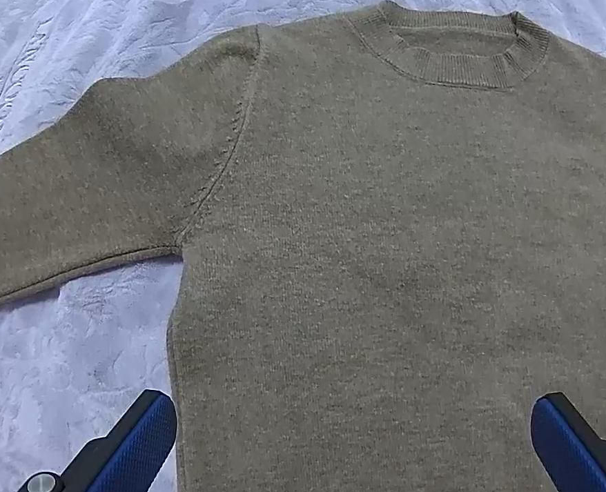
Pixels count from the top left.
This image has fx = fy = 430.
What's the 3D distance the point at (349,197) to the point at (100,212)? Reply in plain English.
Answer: The vector from the point at (349,197) to the point at (100,212) has a length of 18.9 centimeters.
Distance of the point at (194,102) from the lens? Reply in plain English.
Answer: In camera coordinates, the point at (194,102) has a depth of 32.2 centimeters.
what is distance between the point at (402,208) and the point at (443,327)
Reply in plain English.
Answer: The point at (443,327) lies at a distance from the point at (402,208) of about 8.6 centimeters.
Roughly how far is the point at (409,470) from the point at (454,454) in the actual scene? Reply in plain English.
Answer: Measured point to point, the point at (409,470) and the point at (454,454) are 3.0 centimeters apart.
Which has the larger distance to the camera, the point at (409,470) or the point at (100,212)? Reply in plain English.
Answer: Of the pair the point at (409,470) and the point at (100,212), the one farther out is the point at (100,212).
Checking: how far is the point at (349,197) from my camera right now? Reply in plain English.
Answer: The camera's distance to the point at (349,197) comes out to 29.1 centimeters.
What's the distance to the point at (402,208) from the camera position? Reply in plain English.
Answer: The point at (402,208) appears at a camera distance of 28.7 centimeters.
